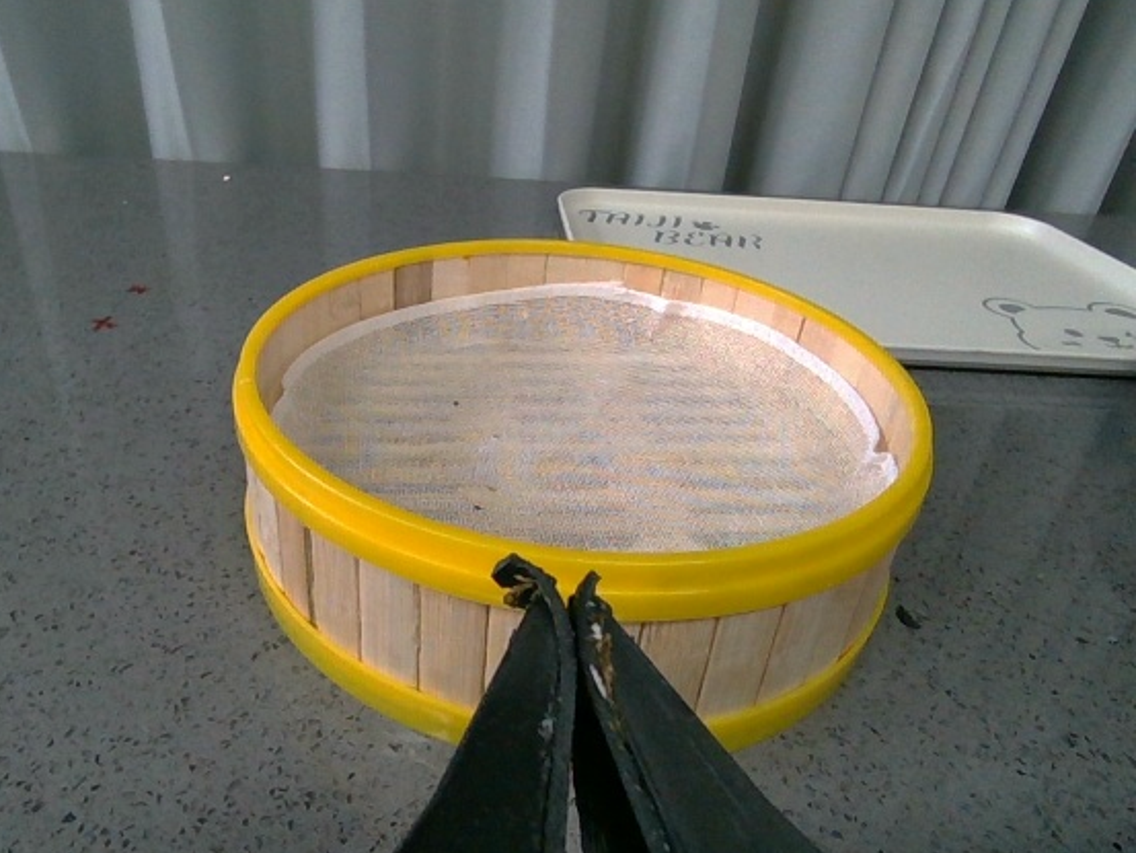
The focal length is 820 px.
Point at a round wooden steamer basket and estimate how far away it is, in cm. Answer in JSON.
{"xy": [381, 590], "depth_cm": 19.8}
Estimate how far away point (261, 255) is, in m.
0.53
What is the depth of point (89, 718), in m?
0.21
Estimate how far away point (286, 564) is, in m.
0.23
